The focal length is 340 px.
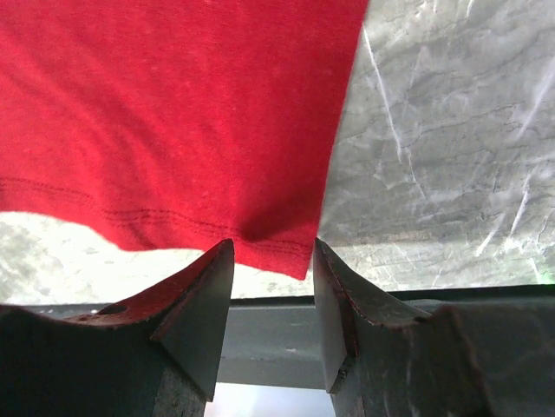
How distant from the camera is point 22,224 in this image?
0.643 ft

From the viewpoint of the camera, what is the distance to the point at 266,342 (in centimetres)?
23.3

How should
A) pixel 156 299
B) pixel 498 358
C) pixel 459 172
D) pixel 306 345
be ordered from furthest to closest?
1. pixel 306 345
2. pixel 459 172
3. pixel 156 299
4. pixel 498 358

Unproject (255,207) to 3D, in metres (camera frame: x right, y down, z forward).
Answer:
(-0.012, 0.000, 0.141)

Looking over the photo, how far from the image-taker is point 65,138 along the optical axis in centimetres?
13.8

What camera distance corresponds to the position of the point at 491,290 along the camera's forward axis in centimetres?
15.4

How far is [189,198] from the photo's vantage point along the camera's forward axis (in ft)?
0.481

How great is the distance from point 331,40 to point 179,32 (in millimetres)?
45

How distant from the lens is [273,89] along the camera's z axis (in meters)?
0.107

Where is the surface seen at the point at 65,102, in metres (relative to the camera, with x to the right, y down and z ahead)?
(-0.081, -0.039, 0.124)

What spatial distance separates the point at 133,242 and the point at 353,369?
142mm

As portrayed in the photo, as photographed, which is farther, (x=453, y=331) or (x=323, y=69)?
(x=323, y=69)

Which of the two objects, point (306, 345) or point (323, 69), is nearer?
point (323, 69)

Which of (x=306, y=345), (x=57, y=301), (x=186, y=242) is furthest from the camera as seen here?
(x=57, y=301)

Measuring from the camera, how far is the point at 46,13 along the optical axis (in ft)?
0.341

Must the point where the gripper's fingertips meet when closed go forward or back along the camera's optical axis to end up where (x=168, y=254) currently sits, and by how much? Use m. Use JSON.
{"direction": "forward", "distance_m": 0.037}

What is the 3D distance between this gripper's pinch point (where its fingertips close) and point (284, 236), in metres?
0.008

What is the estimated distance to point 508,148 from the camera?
106mm

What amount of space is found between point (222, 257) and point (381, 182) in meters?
0.064

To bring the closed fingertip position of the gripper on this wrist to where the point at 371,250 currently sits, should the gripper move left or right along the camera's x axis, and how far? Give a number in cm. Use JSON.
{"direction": "right", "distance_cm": 4.4}

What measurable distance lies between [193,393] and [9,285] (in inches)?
10.22

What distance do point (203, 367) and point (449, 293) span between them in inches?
4.73

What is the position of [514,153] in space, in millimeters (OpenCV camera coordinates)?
(72, -17, 106)

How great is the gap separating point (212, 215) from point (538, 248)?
13.2 centimetres

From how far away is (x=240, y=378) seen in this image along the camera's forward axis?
292mm

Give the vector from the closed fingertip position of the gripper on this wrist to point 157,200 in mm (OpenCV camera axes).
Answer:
(-52, -21, 3)

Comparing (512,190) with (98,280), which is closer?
(512,190)
